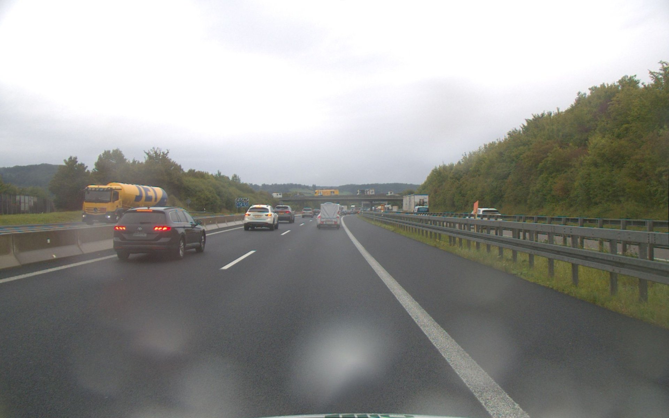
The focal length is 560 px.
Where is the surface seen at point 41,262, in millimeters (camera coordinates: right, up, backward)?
(-7691, -1398, -14497)

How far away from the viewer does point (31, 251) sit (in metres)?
14.3

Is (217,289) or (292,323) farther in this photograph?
(217,289)

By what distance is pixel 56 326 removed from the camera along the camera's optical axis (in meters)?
7.20

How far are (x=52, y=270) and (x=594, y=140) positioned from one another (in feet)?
154

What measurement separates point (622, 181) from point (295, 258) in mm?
30638

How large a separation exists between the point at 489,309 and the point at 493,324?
1.13 metres

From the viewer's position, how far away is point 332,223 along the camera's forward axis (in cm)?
4057

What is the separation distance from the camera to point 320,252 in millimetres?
19550

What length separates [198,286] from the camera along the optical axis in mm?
11027

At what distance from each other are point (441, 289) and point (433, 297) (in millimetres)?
998

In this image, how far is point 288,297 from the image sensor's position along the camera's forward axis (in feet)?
31.4

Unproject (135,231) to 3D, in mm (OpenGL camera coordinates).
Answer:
(-5316, -646, -14638)

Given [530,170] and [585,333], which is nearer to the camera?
[585,333]

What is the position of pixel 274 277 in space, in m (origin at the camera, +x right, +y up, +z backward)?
(-1.44, -1.51, -12.35)

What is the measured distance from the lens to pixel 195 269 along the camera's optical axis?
13.8 metres

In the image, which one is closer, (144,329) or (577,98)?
(144,329)

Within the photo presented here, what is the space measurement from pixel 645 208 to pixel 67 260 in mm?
36140

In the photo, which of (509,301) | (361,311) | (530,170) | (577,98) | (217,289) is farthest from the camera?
(577,98)

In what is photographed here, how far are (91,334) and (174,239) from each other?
8657 mm

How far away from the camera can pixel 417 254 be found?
19.1 meters

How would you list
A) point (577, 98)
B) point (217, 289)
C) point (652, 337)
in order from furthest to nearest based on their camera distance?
1. point (577, 98)
2. point (217, 289)
3. point (652, 337)

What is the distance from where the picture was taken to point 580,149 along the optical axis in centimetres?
5289
